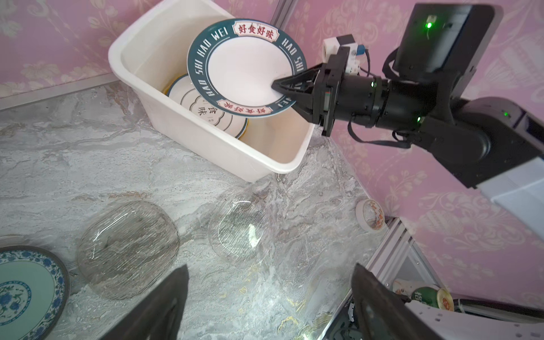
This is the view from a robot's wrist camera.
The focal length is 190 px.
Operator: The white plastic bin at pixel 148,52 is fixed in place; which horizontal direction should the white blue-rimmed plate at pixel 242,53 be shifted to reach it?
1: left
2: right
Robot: 1
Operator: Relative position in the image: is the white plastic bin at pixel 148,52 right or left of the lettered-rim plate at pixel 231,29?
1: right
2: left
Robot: 2
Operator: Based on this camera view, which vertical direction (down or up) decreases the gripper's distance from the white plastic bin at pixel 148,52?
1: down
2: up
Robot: 2
